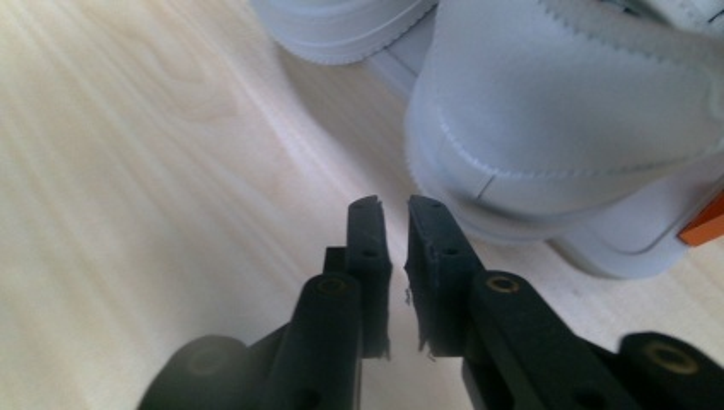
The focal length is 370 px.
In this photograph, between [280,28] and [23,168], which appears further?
[23,168]

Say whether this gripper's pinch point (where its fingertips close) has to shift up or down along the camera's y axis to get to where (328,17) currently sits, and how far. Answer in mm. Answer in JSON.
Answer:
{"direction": "up", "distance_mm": 88}

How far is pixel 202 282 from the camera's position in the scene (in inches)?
7.19

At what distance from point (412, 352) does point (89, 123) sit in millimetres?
215

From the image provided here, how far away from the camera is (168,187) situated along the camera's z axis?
196 millimetres

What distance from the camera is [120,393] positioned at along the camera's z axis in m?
0.18

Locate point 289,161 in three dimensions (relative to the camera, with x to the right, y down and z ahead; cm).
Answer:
(-3.7, -2.2, 18.9)

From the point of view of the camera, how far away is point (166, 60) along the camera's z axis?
8.34 inches

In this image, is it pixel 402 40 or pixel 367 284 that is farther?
pixel 402 40

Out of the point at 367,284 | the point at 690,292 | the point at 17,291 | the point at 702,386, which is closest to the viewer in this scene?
the point at 702,386

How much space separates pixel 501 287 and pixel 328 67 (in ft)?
0.53

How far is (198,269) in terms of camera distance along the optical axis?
18.4cm

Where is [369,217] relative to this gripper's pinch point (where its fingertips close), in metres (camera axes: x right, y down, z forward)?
(-0.007, -0.003, -0.014)

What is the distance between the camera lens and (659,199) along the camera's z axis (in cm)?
15.4

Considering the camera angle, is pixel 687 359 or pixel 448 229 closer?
pixel 687 359

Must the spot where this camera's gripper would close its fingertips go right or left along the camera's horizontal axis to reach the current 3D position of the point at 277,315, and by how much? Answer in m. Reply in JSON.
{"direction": "left", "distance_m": 0.048}

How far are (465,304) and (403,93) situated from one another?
0.435 ft

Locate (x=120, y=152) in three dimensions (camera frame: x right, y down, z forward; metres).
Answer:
(-0.133, -0.029, 0.204)

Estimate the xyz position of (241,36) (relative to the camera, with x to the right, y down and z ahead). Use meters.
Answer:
(-0.068, -0.095, 0.208)

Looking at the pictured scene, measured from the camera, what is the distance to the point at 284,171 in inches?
7.43

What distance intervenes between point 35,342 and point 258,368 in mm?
203

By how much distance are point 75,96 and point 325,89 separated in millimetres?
149

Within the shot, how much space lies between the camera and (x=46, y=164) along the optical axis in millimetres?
208

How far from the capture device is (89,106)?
0.696 feet

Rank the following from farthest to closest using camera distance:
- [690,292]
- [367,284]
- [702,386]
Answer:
[690,292]
[367,284]
[702,386]

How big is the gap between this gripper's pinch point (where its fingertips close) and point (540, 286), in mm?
91

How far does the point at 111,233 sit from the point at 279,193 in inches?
3.66
